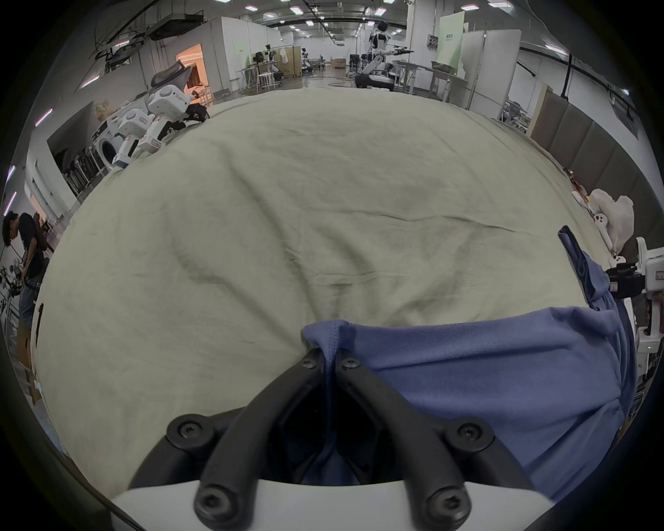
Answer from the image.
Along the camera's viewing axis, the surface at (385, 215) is 14cm out.
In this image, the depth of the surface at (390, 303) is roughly 11cm.
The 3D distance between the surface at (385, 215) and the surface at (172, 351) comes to 18cm.
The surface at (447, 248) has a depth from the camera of 13cm.
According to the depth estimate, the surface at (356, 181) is 17cm from the camera.
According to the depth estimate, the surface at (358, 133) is 24cm from the camera.
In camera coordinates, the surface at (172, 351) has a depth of 9cm.
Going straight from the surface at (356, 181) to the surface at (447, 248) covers 10cm.
